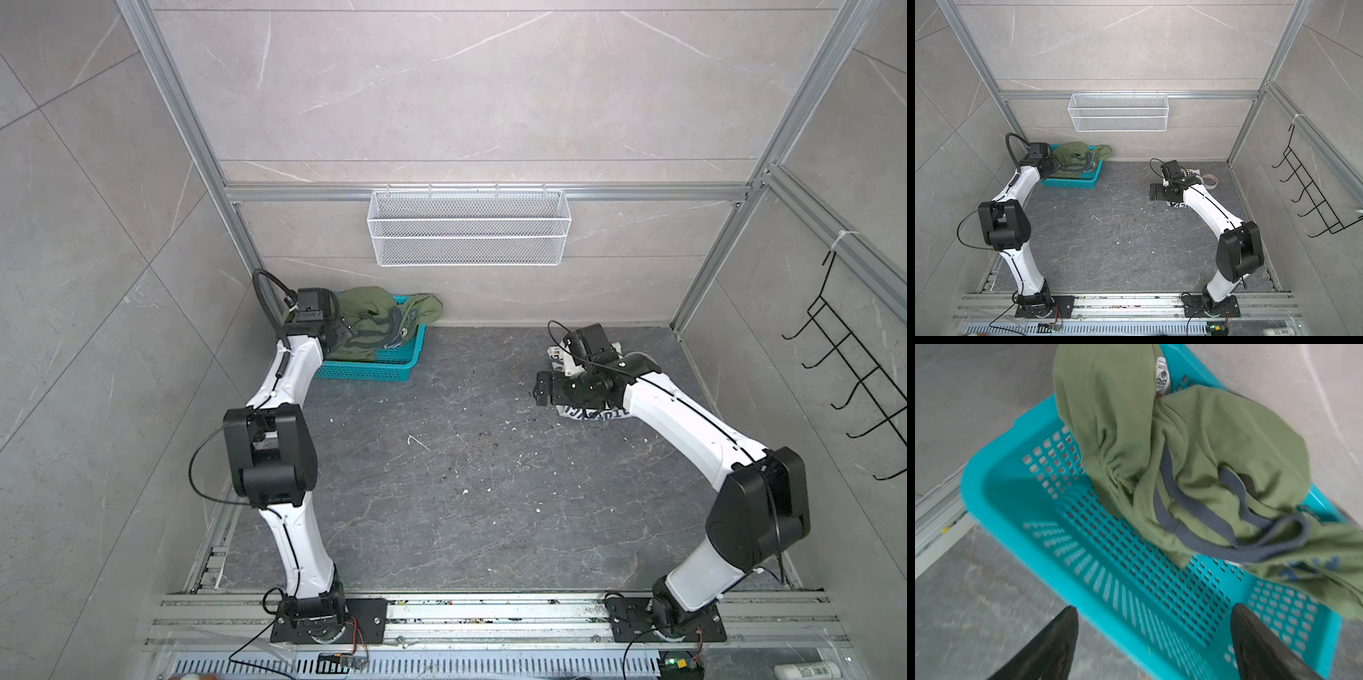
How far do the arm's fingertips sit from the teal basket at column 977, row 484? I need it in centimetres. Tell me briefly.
I estimate 14.9 centimetres.
